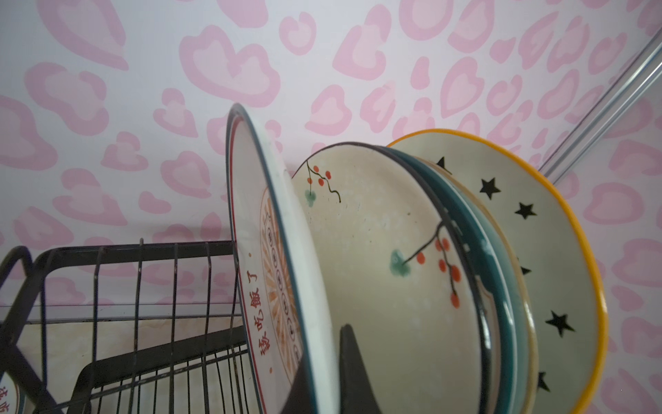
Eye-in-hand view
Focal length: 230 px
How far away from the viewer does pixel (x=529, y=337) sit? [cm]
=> 9.6cm or so.
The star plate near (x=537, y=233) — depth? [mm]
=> Looks like 134mm.
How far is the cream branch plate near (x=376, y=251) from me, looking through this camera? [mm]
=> Its depth is about 138mm.
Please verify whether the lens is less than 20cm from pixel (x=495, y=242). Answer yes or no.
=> yes
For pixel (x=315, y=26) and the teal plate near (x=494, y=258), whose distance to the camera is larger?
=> The more distant is pixel (x=315, y=26).
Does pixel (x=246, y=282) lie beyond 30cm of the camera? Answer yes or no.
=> no
